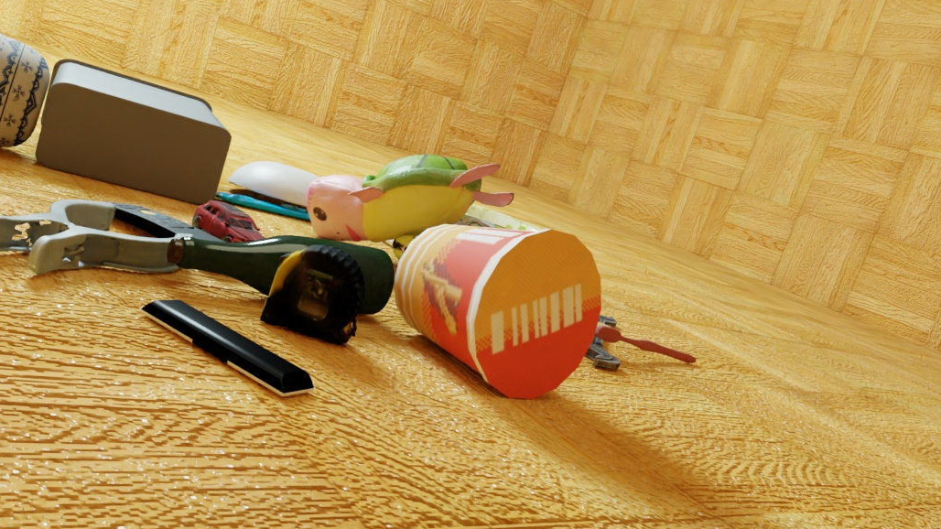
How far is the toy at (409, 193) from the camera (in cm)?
93.5
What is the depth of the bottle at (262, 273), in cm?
64.3
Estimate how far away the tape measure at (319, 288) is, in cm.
58.8
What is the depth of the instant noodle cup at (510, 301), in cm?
64.9
